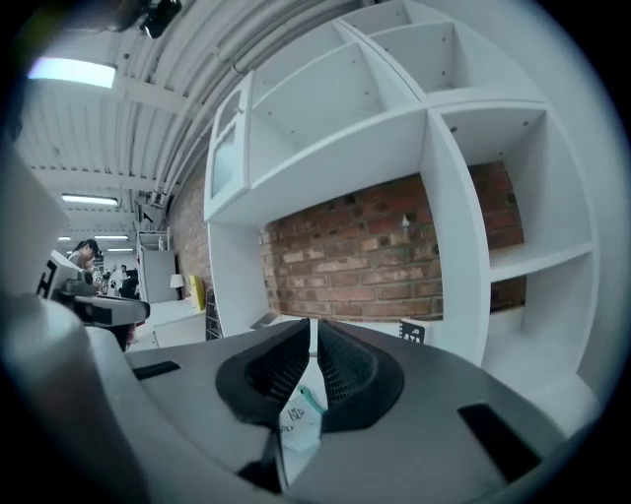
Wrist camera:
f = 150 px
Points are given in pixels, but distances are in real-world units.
Tell me the distance between pixel (391, 228) and pixel (244, 259). Answer: 0.594 m
Tell me the distance between pixel (275, 184) and pixel (304, 160). Answer: 0.109 m
Tell me the distance between pixel (424, 203) and pixel (305, 193). Answer: 0.382 m
i need the depth for pixel (244, 259) Answer: 0.606 m
